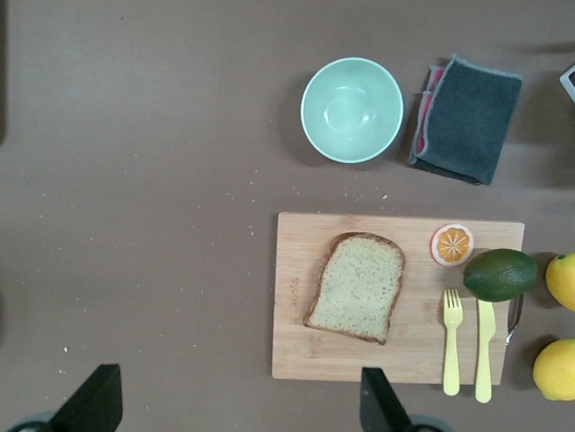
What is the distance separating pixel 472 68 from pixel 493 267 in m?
0.247

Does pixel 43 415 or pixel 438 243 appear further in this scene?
pixel 43 415

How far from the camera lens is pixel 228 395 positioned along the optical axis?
58.7cm

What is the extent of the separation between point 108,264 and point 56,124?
19.8 cm

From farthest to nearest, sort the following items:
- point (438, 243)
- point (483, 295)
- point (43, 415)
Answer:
point (43, 415)
point (438, 243)
point (483, 295)

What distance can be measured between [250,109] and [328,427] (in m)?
0.471

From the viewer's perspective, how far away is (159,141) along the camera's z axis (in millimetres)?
531

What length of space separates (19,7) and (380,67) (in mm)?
454

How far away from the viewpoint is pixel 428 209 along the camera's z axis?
21.86 inches

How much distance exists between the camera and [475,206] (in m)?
0.556

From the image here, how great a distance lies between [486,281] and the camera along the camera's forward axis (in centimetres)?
50.3

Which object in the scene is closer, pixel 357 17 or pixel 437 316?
pixel 357 17

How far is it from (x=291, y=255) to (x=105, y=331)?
290 mm

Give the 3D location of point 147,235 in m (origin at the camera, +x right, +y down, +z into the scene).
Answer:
(-0.192, 0.027, 0.549)

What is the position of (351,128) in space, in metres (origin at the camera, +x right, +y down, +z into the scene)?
(0.081, -0.110, 0.523)

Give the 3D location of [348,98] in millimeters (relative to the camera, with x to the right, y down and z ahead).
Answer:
(75, -147, 515)

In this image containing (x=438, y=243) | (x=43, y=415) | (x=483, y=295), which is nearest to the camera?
(x=483, y=295)

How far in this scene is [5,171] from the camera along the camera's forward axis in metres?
0.531

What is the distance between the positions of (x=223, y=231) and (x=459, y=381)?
39.8 cm

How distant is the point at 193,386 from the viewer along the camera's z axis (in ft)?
1.914

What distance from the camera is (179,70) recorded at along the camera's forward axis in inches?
20.46

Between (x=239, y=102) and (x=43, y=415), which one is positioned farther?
(x=43, y=415)

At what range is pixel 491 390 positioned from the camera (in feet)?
1.953
